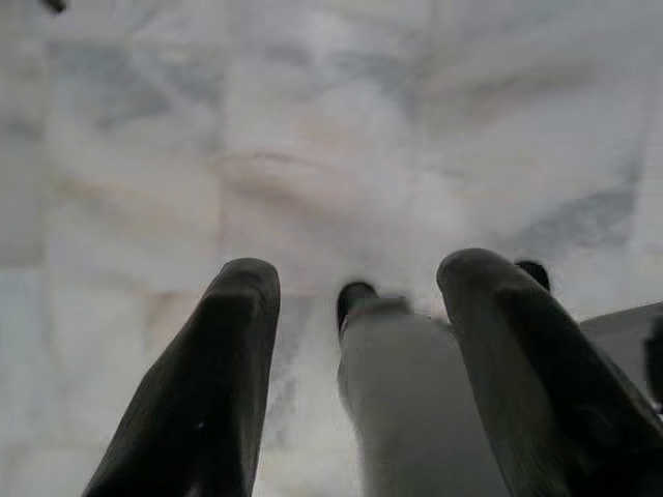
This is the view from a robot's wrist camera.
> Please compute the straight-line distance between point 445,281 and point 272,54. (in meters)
0.583 meters.
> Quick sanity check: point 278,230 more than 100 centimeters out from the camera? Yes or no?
No.
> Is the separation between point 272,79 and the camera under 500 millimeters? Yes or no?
No.
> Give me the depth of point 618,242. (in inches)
24.1 inches.
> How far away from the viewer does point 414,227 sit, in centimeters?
61.0 centimeters.
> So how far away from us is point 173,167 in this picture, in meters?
0.615 meters.
